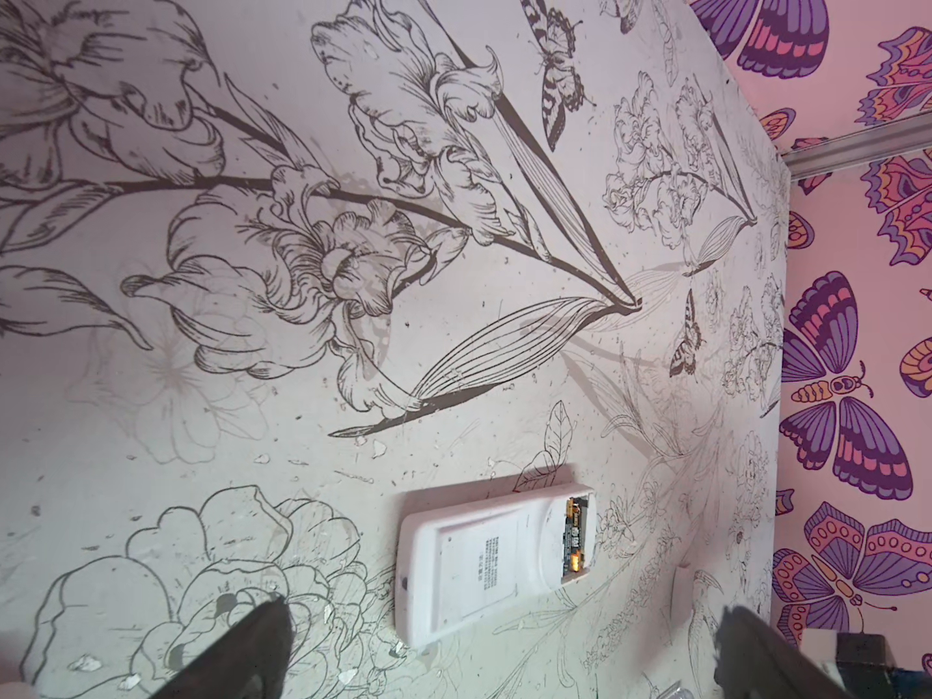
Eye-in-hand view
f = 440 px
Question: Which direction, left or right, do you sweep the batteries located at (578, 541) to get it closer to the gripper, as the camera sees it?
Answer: left

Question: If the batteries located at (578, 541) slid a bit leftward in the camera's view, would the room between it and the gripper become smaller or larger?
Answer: smaller

